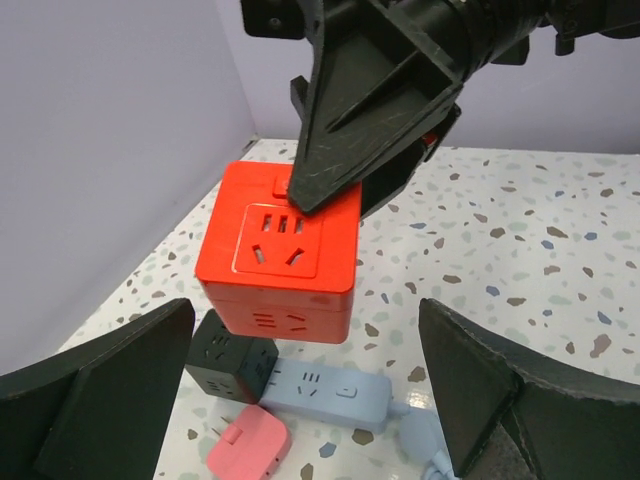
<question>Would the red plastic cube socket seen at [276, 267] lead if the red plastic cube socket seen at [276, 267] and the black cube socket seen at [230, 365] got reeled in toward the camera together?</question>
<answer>Yes</answer>
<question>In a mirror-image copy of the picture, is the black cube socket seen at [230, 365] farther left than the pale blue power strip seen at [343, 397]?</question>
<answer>No</answer>
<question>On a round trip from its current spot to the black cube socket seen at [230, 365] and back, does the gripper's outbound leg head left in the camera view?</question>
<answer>Yes</answer>
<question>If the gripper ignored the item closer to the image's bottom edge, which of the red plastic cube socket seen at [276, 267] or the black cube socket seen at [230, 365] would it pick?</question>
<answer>The red plastic cube socket</answer>
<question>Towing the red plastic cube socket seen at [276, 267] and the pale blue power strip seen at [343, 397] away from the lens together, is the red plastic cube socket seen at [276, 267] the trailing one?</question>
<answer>Yes</answer>
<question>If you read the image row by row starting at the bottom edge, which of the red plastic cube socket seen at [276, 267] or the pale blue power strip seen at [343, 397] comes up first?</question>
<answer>The pale blue power strip</answer>
